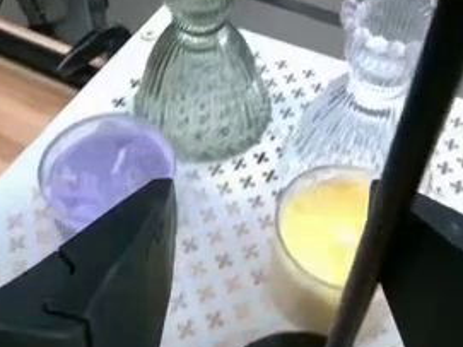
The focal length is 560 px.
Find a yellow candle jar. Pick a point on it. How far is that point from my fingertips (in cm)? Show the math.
Where the fingertips would meet: pixel (283, 199), depth ~ 10.9 cm
Yellow candle jar: pixel (327, 195), depth ~ 20.5 cm
Forward = object depth - fingertip depth = 20.5 - 10.9 = 9.6 cm
Right of the fingertips ~ 2.6 cm
Down from the fingertips ~ 1.5 cm
Distance = sqrt(forward**2 + right**2 + down**2) = sqrt(9.6**2 + 2.6**2 + 1.5**2) = 10.1 cm
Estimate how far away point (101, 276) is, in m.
0.067
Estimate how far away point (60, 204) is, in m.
0.201
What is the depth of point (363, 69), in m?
0.203
